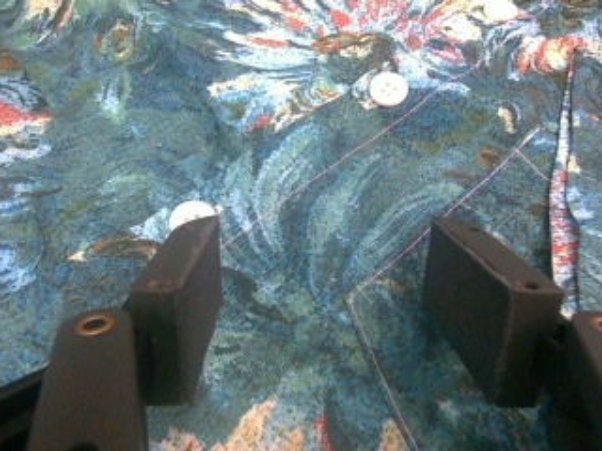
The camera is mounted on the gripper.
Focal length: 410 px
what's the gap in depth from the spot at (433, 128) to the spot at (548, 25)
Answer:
Approximately 2.6 cm
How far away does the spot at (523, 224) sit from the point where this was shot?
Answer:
Approximately 12.1 cm
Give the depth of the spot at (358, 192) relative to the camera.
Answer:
Approximately 12.6 cm
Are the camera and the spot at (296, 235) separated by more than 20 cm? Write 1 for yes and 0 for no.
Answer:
0
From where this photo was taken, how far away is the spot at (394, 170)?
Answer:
Approximately 13.0 cm
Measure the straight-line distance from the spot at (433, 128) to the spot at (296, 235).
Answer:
Approximately 6.1 cm
